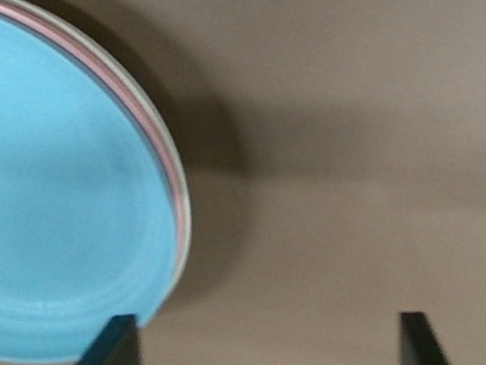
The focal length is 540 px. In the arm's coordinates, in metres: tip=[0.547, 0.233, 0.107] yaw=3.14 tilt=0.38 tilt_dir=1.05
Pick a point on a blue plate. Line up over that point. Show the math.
Blue plate: at (16, 199)
Where the gripper would land: (324, 161)
Error right in the image ~ -0.154 m
Error up in the image ~ -0.023 m
Image right, in the arm's axes = (cos(yaw), sin(yaw)) = (cos(3.14), sin(3.14)) = (-1.000, 0.002)
Image up, in the arm's axes = (-sin(yaw), cos(yaw)) = (-0.002, -1.000)
Move = error right * image right + error up * image up = -0.154 * (-1.000, 0.002) + (-0.023) * (-0.002, -1.000) = (0.154, 0.023) m
Target = tip + move = (0.547, 0.233) + (0.154, 0.023) = (0.701, 0.256) m
Length of the move = sqrt(0.154**2 + 0.023**2) = 0.156 m
Lined up to begin with (within 0.02 m)? 0.156 >= 0.02, so no
